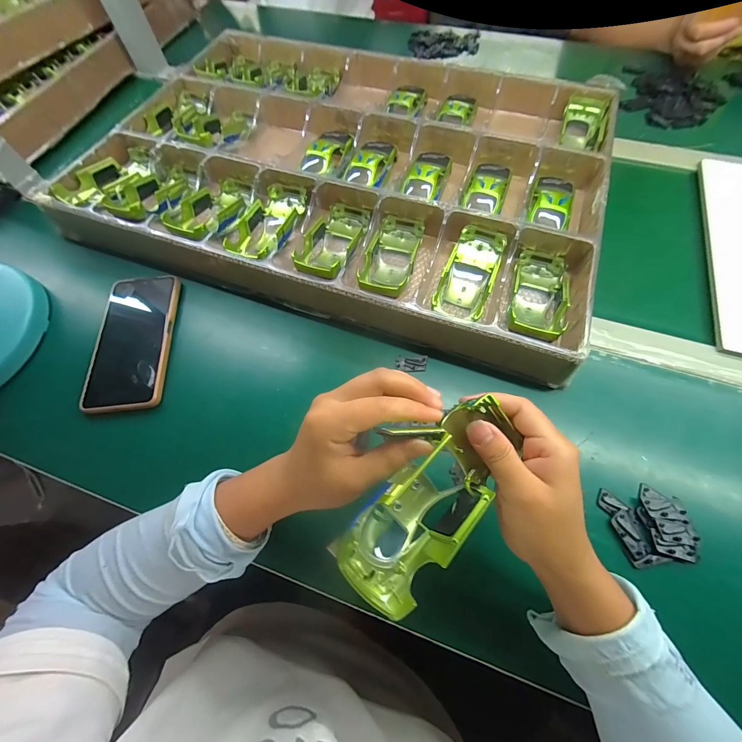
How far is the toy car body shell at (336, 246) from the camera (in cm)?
38.8
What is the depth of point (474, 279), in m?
0.35
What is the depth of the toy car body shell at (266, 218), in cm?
40.0
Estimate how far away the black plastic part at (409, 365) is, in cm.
34.4
